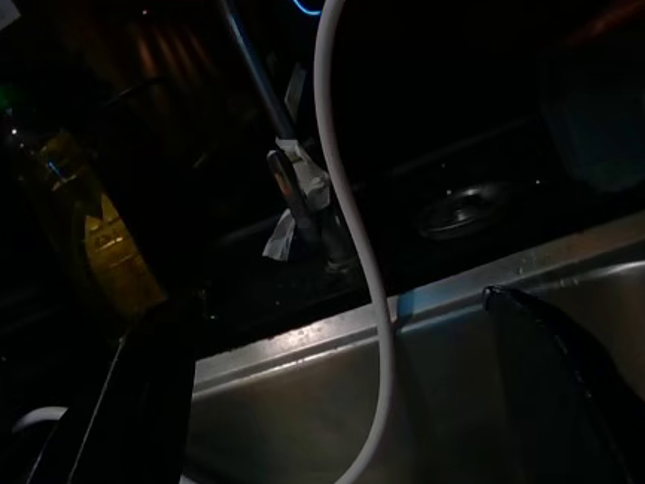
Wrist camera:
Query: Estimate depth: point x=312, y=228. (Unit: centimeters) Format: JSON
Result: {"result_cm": 44.5}
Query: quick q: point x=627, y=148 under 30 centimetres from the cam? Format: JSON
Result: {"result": false}
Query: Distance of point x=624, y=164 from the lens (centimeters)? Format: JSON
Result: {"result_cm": 41.1}
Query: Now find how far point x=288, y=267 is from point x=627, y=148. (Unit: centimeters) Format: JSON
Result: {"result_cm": 29.3}
